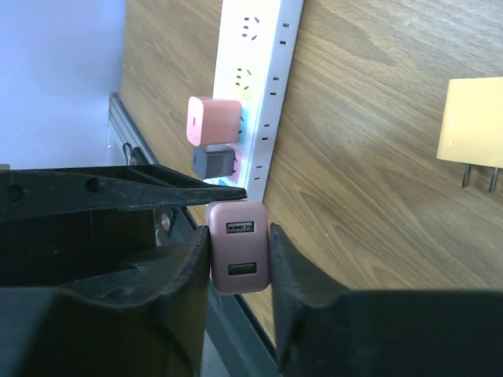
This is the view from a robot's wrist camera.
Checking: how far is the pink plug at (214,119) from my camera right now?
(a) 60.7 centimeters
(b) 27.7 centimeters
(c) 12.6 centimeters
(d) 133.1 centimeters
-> b
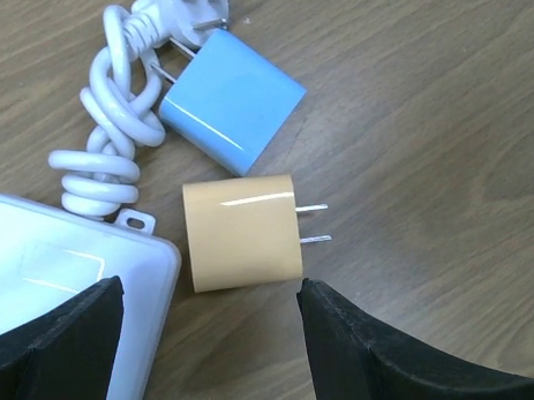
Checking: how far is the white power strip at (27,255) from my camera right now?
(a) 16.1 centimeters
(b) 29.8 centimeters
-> a
